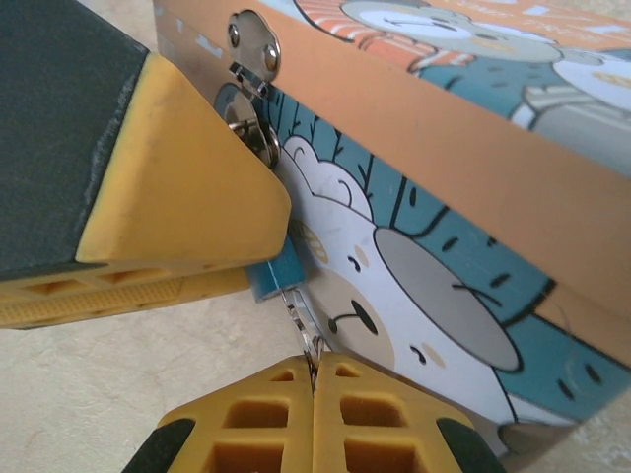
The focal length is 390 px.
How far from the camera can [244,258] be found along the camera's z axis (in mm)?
73

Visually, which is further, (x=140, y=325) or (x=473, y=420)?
(x=140, y=325)

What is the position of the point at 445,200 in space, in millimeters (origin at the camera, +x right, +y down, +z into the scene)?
(18, -5, 54)

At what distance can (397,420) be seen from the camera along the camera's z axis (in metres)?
0.070

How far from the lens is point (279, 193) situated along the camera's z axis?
8.0cm

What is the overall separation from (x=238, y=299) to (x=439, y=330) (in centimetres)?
14.7

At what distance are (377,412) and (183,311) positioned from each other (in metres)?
0.154

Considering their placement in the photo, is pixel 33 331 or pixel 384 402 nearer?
pixel 384 402

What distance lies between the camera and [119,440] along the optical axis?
0.180 m

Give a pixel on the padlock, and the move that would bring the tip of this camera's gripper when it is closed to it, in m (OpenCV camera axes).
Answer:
[272,275], offset (-0.009, -0.025, -0.010)

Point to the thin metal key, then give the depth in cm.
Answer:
(302, 316), 9.9 cm

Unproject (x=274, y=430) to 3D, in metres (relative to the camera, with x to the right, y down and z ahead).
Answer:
(-0.006, 0.031, 0.061)

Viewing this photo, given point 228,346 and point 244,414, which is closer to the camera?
point 244,414

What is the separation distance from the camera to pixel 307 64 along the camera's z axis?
6.8 centimetres

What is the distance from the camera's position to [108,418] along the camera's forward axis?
0.187 metres

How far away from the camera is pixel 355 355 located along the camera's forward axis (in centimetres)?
8.9

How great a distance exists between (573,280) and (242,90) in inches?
3.23

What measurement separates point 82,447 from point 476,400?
0.647ft

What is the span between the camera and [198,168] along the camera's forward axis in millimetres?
64
